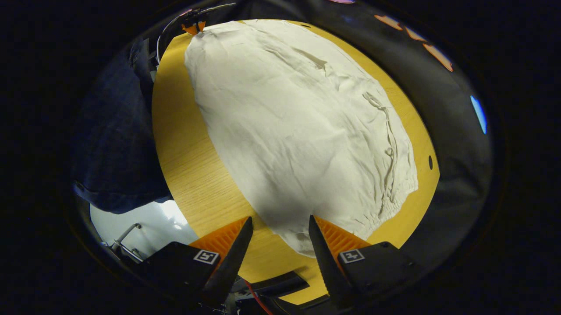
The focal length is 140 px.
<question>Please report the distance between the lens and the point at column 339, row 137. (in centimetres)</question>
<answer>17.5 cm.</answer>
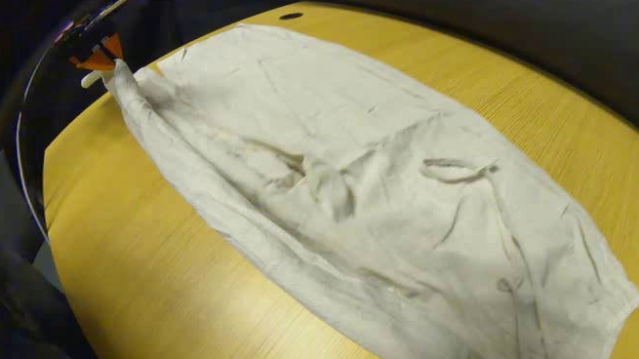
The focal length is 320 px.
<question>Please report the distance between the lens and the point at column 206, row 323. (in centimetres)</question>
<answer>21.6 cm.</answer>
